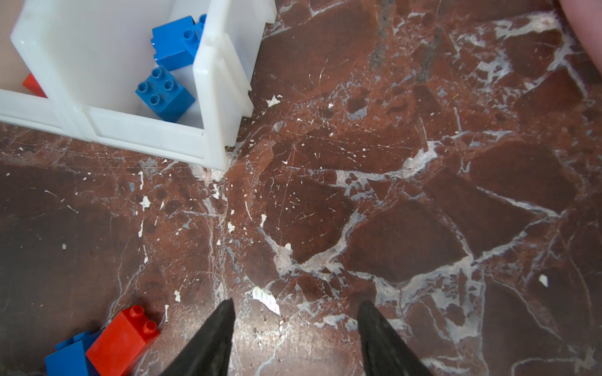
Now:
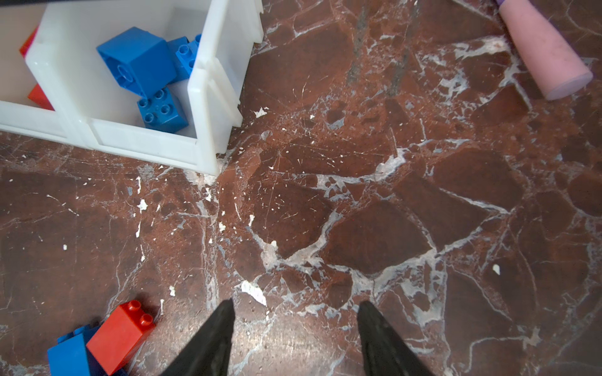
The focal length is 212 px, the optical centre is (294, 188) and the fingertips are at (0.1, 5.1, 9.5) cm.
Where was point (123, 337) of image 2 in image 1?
[125, 345]
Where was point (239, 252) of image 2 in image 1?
[250, 255]
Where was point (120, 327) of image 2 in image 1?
[122, 334]
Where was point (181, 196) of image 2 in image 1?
[186, 193]
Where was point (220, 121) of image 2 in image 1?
[229, 109]
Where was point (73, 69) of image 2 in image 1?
[66, 50]
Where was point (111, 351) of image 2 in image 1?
[112, 360]
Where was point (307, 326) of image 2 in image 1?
[325, 339]
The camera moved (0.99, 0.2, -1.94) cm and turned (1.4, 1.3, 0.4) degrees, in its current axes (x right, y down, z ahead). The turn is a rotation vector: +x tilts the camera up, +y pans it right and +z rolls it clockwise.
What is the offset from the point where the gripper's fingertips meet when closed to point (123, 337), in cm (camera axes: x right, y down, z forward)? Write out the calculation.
Match in image 1: (125, 345)
Lens distortion: small
Without the rotation = (125, 345) rotated by (-1.4, -1.3, -0.4) degrees = (115, 358)
Shift in y = 358 − 337 = 21 px
Pixels from centre = 358 − 188 = 170 px
Depth = (focal length × move down − pixels from centre × move ahead) / shift = (212 × 0.2 − 170 × (-1.94)) / 21 = (42.4 − (-329.8)) / 21 = 372.2 / 21 = 17.7 cm
Right of the camera ≈ -14.3 cm
Down from the camera ≈ 11.7 cm
From the fingertips = (right, down, depth) − fingertips = (-14.3, 11.7, 17.7) − (0.1, 5.1, 9.5) = (-14.4, 6.6, 8.2) cm
Between the fingers? no
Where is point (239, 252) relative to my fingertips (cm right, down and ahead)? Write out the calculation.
Match in image 1: (250, 255)
Lens distortion: small
Without the rotation = (250, 255) rotated by (-1.4, -1.3, -0.4) degrees = (245, 261)
Shift in y = 261 − 252 = 9 px, too small to triangulate
Depth by eye ≈ 19.2 cm
Right of the camera ≈ -5.0 cm
Down from the camera ≈ 5.4 cm
From the fingertips = (right, down, depth) − fingertips = (-5.0, 5.4, 19.2) − (0.1, 5.1, 9.5) = (-5.1, 0.3, 9.7) cm
Between the fingers? no
